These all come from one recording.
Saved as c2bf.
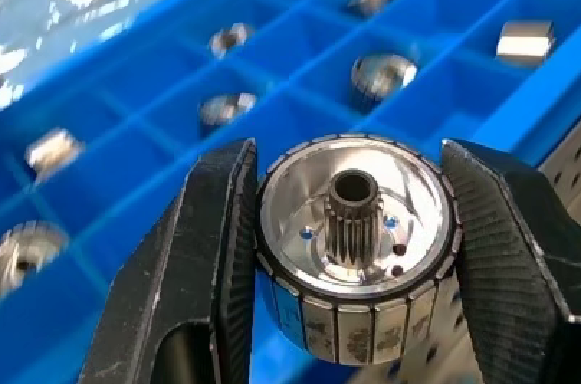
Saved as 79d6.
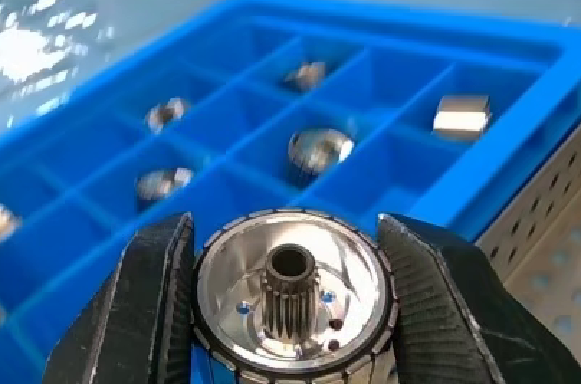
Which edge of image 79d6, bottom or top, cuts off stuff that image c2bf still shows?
bottom
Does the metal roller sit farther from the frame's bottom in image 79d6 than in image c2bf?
no
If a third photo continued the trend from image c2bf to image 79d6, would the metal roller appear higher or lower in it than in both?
lower
